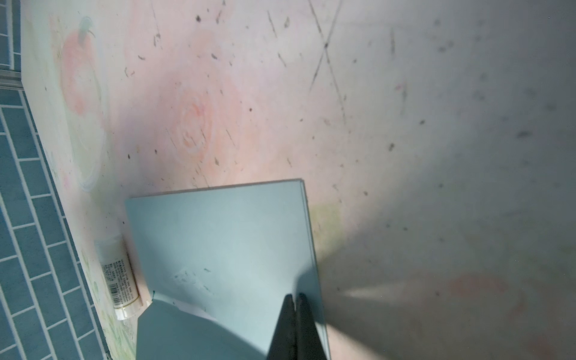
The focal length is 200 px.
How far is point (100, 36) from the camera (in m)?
0.171
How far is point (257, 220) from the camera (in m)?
0.104
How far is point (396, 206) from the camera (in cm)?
6.6
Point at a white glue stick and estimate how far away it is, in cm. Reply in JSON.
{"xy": [111, 249], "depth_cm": 23.8}
